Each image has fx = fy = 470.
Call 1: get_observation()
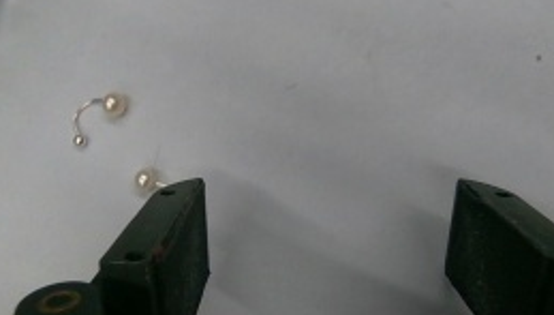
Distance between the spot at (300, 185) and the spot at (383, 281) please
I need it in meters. roughly 0.031 m
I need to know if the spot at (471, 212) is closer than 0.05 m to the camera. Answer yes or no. no
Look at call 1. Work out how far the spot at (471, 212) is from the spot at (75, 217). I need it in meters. roughly 0.093 m
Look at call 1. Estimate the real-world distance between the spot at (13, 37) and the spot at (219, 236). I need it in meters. roughly 0.078 m
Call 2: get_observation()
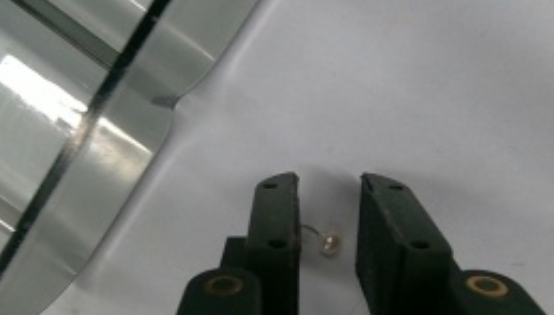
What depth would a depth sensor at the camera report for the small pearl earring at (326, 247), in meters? roughly 0.111 m
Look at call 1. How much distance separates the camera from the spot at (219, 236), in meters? roughly 0.114 m
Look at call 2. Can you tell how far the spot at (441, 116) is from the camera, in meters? roughly 0.106 m
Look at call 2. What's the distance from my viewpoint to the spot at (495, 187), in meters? roughly 0.106 m
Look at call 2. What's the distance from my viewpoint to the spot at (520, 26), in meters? roughly 0.103 m
